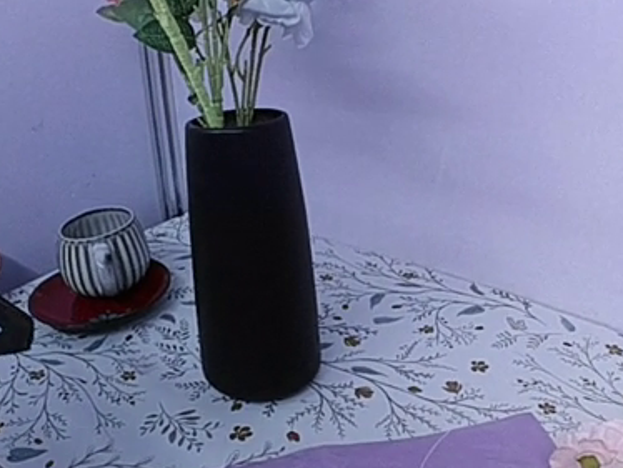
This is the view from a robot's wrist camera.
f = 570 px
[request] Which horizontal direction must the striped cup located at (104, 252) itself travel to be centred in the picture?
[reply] right
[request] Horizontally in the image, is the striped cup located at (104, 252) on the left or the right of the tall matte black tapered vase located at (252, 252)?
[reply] left
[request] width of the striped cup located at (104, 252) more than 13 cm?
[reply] no
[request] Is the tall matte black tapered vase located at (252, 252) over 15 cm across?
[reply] no
